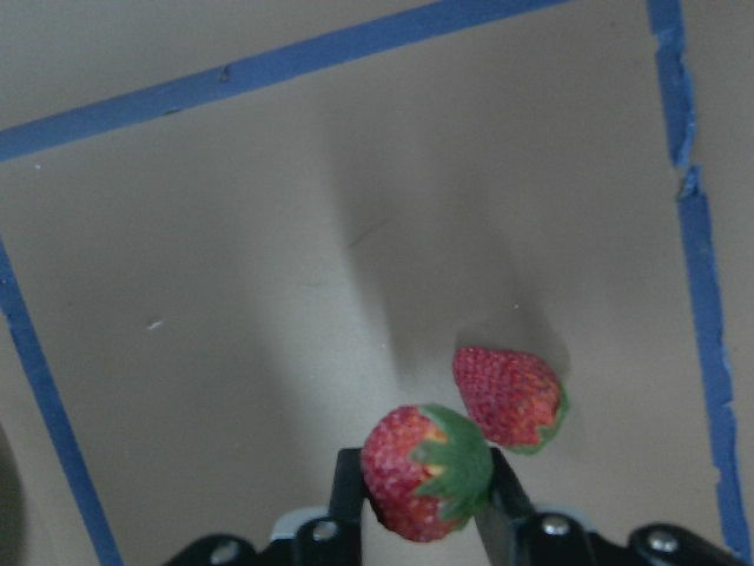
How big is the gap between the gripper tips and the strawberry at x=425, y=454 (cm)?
2.9 cm
